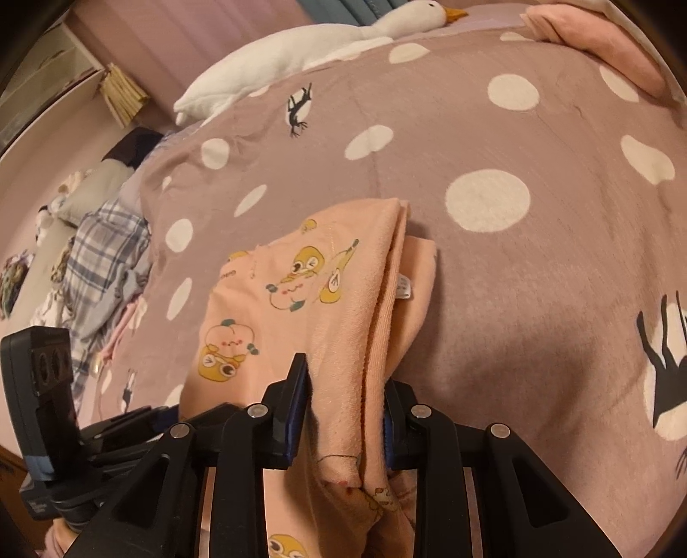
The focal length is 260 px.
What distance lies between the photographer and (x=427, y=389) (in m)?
0.12

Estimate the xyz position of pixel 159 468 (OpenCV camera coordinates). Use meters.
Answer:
(-0.052, 0.050, 0.050)

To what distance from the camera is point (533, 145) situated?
16.1cm

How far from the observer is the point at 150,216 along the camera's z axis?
555 millimetres

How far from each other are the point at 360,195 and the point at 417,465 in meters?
0.23

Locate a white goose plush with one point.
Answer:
(301, 47)

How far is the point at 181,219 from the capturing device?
1.488 feet

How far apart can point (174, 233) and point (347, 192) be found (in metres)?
0.40

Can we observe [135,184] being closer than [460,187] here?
No

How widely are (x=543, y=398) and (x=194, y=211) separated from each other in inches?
22.47

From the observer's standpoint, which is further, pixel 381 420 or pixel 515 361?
pixel 515 361

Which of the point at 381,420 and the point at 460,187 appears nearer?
the point at 381,420

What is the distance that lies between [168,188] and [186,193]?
2.94 inches

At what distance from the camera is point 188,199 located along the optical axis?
1.490 ft

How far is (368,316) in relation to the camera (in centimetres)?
10.2

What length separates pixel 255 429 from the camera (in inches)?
2.77

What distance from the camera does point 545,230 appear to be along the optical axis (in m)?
0.13

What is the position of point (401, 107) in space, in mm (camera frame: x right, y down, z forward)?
(75, -242, 273)
